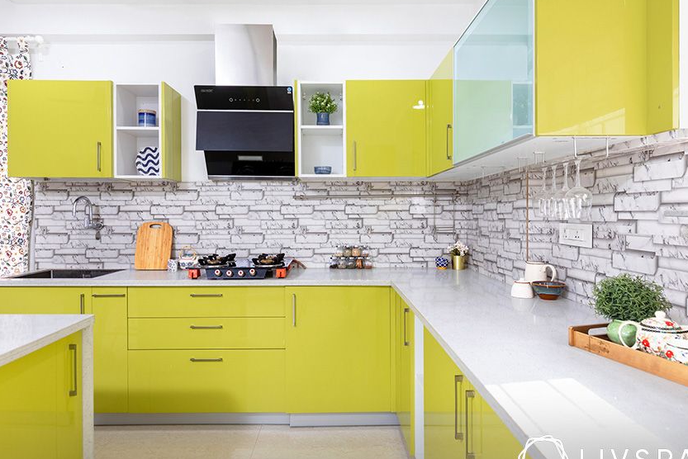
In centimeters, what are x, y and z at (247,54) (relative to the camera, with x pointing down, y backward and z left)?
(-125, -321, 69)

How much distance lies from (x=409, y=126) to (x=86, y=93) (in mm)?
2243

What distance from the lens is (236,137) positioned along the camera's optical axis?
314 centimetres

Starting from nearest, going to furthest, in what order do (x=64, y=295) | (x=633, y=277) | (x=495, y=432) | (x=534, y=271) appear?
(x=495, y=432) < (x=633, y=277) < (x=534, y=271) < (x=64, y=295)

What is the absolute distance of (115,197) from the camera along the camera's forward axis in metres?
3.50

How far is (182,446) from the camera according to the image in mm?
2673

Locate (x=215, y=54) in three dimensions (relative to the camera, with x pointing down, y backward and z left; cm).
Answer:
(-125, -320, 91)

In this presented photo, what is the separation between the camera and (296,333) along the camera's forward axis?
2.88 metres

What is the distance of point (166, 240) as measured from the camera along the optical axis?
3.46m

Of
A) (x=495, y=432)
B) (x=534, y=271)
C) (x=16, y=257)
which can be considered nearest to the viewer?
(x=495, y=432)

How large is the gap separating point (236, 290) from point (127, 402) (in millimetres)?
989

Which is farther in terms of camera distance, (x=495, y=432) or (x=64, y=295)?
(x=64, y=295)

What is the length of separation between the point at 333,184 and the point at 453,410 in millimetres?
2312

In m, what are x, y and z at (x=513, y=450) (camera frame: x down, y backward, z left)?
(0.47, -0.96, -0.36)

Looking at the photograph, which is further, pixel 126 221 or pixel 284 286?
pixel 126 221

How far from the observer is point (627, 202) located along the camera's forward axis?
5.44 feet

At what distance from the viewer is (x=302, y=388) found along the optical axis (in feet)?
9.46

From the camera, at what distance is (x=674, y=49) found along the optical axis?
131 centimetres

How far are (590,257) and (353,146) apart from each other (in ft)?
5.68

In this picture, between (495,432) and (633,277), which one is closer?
(495,432)

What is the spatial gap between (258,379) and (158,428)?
708 millimetres

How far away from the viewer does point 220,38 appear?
320 centimetres

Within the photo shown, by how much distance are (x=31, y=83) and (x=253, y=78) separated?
59.2 inches
